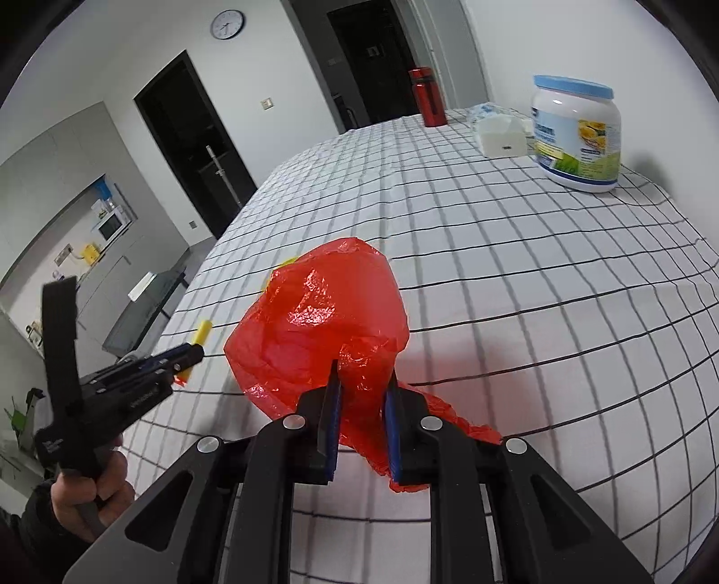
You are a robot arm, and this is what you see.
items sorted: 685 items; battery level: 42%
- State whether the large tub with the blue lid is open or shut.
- The tub is shut.
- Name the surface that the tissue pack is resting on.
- The table with the checked cloth
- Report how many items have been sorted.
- 685 items have been sorted.
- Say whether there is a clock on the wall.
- Yes, there is a round clock on the wall.
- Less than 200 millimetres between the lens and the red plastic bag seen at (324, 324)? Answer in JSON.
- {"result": true}
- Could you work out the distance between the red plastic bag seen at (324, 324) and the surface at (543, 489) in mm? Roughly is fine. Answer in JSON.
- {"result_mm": 95}
